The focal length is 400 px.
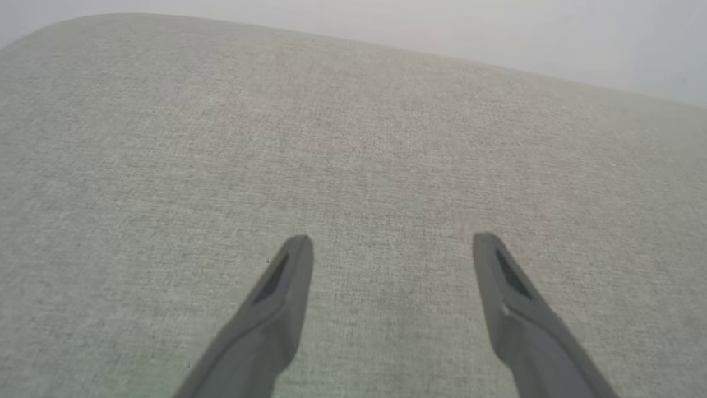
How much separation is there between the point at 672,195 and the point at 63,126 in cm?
35.7

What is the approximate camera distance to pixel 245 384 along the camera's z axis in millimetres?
71

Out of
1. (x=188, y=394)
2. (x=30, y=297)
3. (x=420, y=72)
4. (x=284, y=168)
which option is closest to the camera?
(x=188, y=394)

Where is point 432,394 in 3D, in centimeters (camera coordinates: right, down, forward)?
(2.8, 6.8, 14.3)

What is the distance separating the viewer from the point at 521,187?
0.713ft

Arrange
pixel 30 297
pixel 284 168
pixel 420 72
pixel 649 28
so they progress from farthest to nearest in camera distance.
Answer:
pixel 649 28 > pixel 420 72 > pixel 284 168 > pixel 30 297

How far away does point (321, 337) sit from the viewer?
15.4 cm

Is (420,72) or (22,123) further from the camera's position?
(420,72)

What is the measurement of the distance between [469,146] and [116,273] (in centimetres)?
18.9

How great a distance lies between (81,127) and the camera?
237mm

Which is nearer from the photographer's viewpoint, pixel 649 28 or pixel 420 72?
pixel 420 72

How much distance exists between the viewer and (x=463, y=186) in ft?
0.706

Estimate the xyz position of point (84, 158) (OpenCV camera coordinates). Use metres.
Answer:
(-0.136, -0.021, 0.218)

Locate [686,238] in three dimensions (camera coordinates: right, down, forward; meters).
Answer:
(0.180, 0.022, 0.200)

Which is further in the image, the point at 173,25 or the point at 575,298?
the point at 173,25

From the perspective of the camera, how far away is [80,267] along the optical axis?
17.1 centimetres

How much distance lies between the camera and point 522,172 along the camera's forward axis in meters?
0.227

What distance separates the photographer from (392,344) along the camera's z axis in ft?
0.504

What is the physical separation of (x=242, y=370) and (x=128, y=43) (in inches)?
13.19

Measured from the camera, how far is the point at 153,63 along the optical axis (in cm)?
30.0

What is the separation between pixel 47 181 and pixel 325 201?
133 millimetres

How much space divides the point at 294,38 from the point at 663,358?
1.127 ft

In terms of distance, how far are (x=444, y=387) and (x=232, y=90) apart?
0.726 ft
